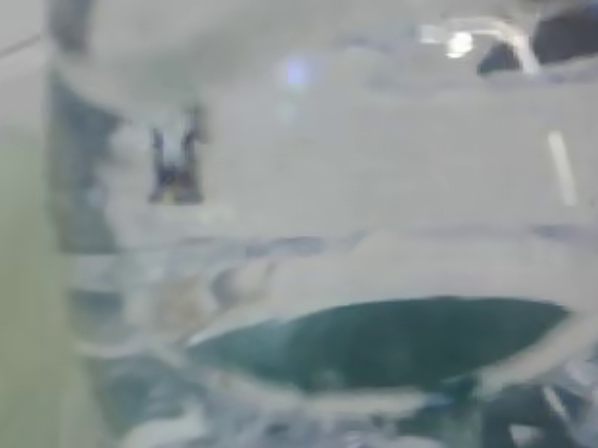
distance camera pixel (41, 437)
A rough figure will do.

287 mm

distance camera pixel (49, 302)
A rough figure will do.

303 mm

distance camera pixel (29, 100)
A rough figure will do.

425 mm

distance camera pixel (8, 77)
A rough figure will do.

439 mm

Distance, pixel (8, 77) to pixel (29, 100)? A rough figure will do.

22 mm

